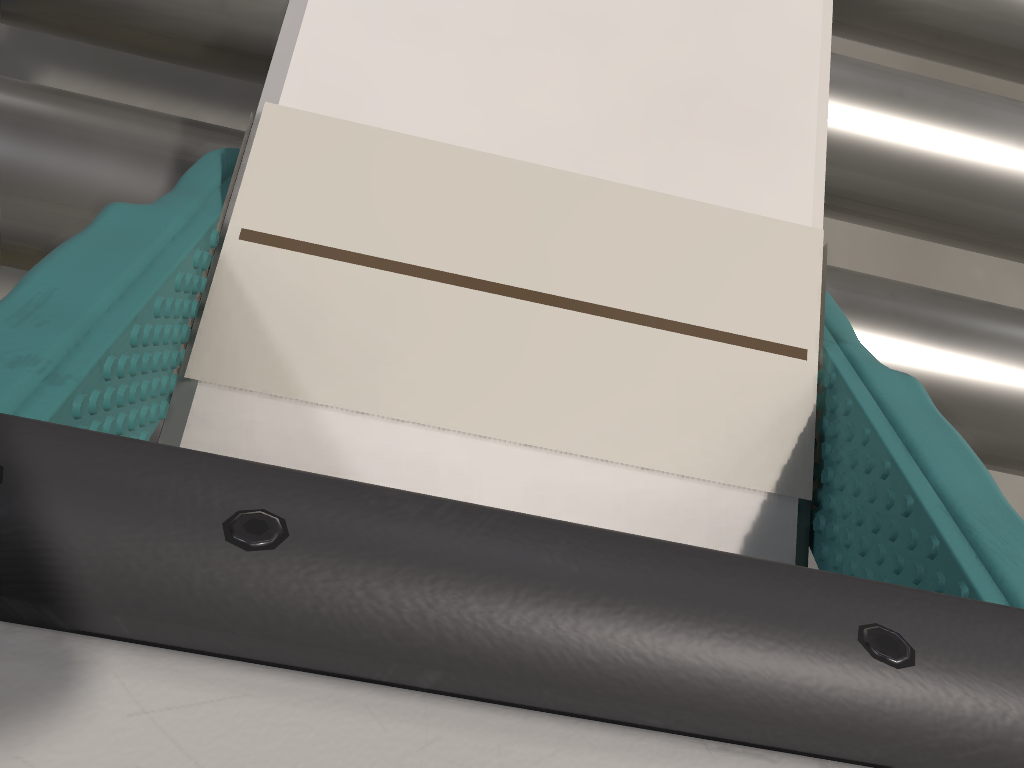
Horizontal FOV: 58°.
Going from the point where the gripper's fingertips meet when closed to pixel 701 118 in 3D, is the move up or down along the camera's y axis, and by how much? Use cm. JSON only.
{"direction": "up", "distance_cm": 2.4}

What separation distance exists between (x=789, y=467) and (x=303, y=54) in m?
0.104

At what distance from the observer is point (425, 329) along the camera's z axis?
5.53 inches

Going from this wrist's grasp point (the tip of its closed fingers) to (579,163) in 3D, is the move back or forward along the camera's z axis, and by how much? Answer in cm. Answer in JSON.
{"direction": "back", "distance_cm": 2.9}

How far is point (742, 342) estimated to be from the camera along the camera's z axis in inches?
5.85

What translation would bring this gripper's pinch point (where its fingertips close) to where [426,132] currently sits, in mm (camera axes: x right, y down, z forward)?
(-15, -19, -32)

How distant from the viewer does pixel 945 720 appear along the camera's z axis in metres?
0.068

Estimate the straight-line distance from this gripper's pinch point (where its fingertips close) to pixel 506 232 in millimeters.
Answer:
36

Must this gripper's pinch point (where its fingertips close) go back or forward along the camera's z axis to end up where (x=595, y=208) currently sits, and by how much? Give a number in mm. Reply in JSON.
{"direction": "back", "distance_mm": 32}

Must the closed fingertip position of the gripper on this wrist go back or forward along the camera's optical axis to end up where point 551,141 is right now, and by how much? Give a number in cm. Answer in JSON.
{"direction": "back", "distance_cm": 2.9}

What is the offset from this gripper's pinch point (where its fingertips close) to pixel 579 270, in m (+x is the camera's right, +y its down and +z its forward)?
(0.010, 0.004, -0.036)

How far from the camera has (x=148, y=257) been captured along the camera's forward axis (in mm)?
125

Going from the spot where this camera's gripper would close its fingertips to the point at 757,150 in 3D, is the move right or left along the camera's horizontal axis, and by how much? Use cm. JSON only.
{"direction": "right", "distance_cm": 4.2}

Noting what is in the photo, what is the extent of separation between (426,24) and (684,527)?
95 mm

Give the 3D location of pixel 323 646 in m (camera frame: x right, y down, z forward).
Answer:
(-0.012, 0.017, 0.060)

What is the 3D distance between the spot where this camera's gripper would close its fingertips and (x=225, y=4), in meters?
0.138

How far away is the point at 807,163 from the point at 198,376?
10.9cm

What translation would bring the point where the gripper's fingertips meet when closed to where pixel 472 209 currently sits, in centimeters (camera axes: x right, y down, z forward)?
(-0.7, -0.6, -3.6)

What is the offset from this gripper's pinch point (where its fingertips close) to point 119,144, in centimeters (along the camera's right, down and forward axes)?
(-9.9, -3.8, 4.6)

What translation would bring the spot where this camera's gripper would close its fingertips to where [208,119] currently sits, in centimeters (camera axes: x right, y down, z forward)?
(-36.4, -29.4, 91.6)
